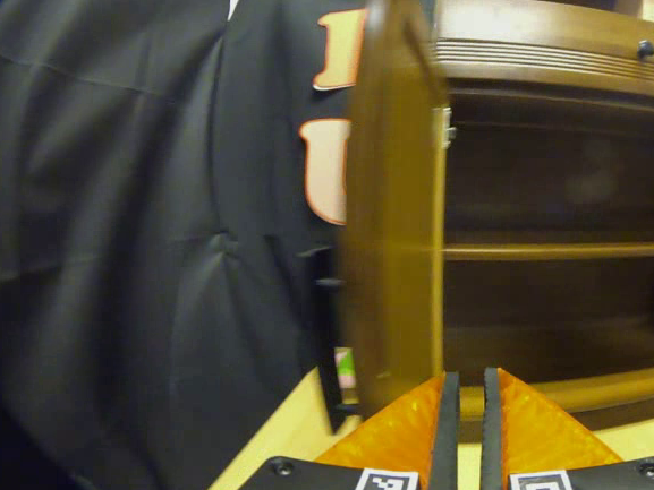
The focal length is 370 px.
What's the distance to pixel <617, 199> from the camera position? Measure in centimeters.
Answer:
61.5 cm
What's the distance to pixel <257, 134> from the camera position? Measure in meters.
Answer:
1.025 m
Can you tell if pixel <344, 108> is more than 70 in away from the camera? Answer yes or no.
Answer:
no
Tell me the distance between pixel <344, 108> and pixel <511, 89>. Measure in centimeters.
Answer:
59.3 cm
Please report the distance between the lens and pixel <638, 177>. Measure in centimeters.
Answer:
58.3 cm
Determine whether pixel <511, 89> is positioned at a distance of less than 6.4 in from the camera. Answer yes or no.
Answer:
no
